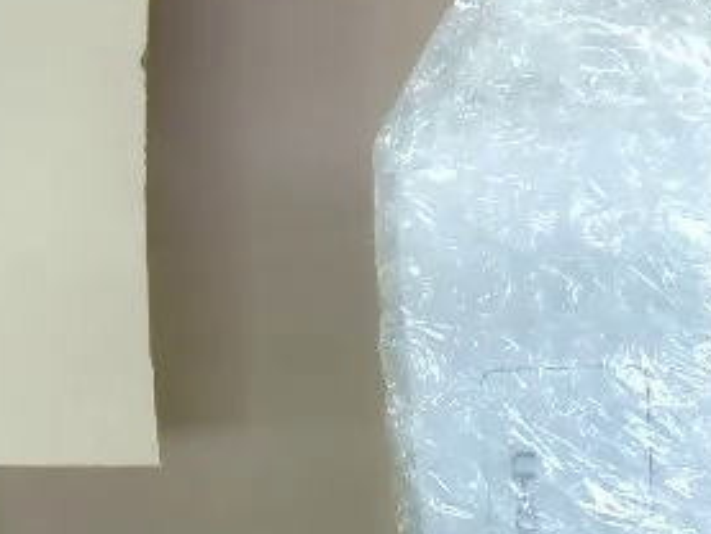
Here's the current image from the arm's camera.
> What depth does the camera see pixel (607, 478) at, in inches? Digits only.
4.2
> What depth does the camera see pixel (635, 281) at, in inches? Digits only.
4.1
> What depth does the camera see pixel (396, 198) at, in inches? Digits only.
4.4
> What depth does the camera see pixel (589, 247) at, in inches? Digits only.
4.1
> What depth does the camera see pixel (522, 24) at, in inches? Digits only.
4.3
> What depth does the camera see pixel (473, 219) at, in inches? Digits only.
4.2
